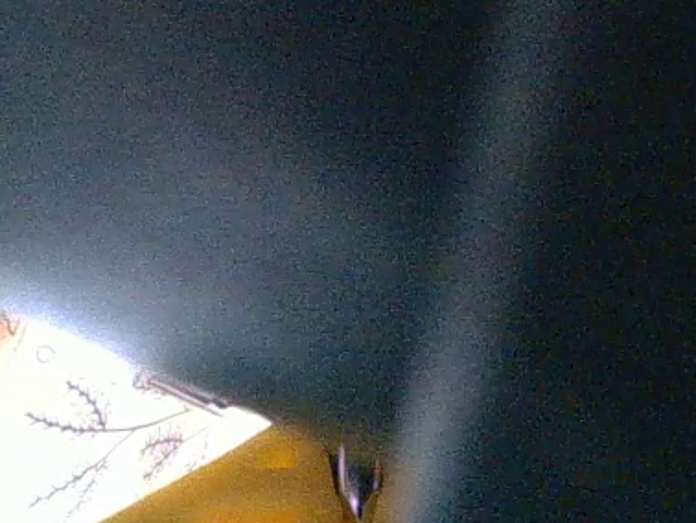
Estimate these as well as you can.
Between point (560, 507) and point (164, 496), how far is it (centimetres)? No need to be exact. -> 4
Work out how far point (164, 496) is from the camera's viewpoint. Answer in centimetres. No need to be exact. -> 7
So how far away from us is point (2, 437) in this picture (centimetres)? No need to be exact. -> 10
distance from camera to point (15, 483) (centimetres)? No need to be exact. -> 11
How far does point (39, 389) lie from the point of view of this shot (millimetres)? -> 108
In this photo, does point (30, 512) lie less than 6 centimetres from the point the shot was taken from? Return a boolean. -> false
